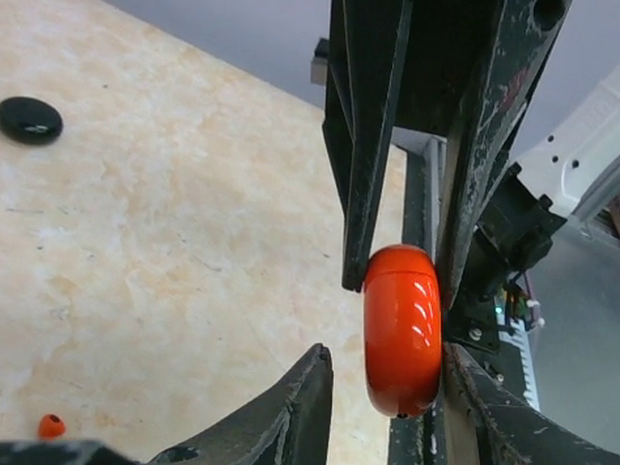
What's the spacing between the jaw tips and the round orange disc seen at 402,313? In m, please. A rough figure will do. 0.03 m
